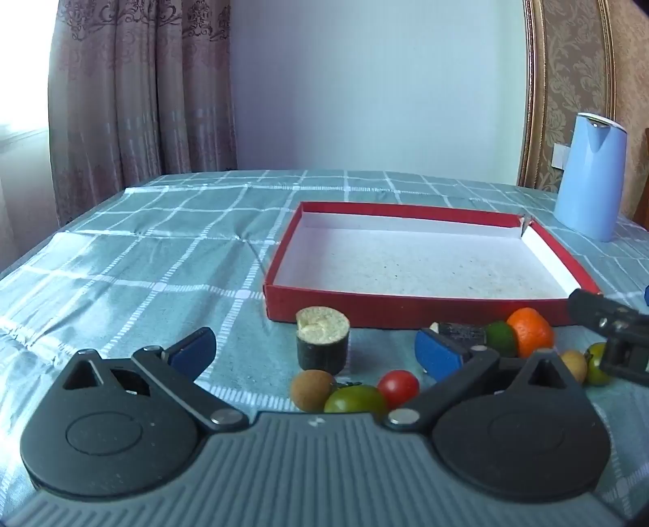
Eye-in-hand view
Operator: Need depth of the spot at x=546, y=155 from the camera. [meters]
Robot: Roughly 0.813m.
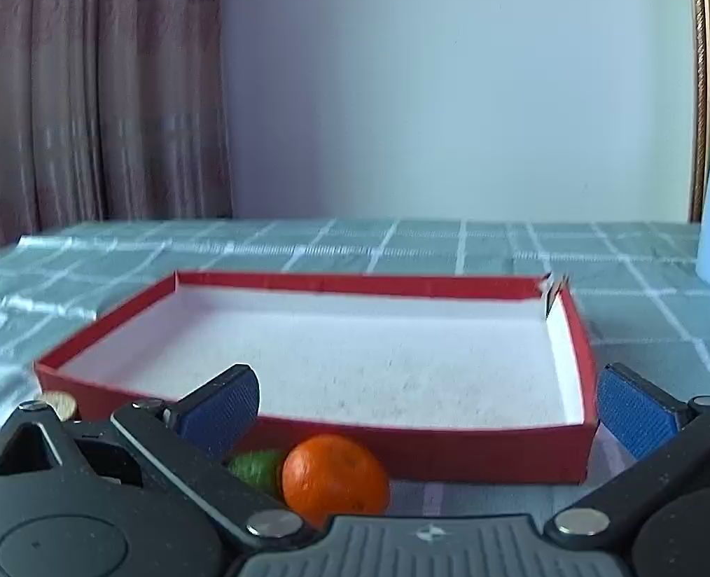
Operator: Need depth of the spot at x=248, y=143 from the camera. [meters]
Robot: Roughly 1.450m.
